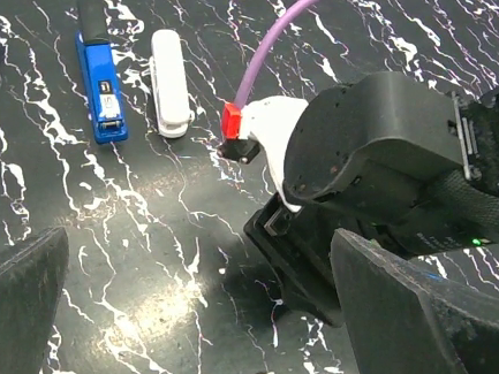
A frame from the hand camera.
**How wide is the white bar, so I know how far to open the claw? Tell me briefly.**
Around 33 millimeters across.

**In the real world, how long is the white bar? Tell me briefly.**
It's 113 millimeters long.

**The blue stapler is how far from the camera? Tell me briefly.**
Its depth is about 432 millimeters.

**What depth does the camera see the white bar at? Tell me briefly.**
It's roughly 441 millimeters from the lens.

